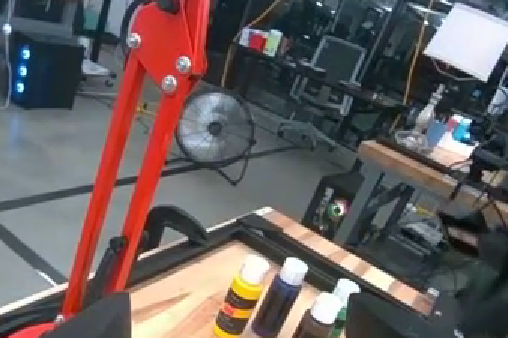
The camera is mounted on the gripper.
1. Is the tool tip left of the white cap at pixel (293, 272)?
yes
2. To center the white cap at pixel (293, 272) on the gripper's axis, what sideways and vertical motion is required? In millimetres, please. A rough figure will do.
88 millimeters to the right / 179 millimeters down
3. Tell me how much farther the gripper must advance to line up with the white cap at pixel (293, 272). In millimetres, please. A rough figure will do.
399 millimeters
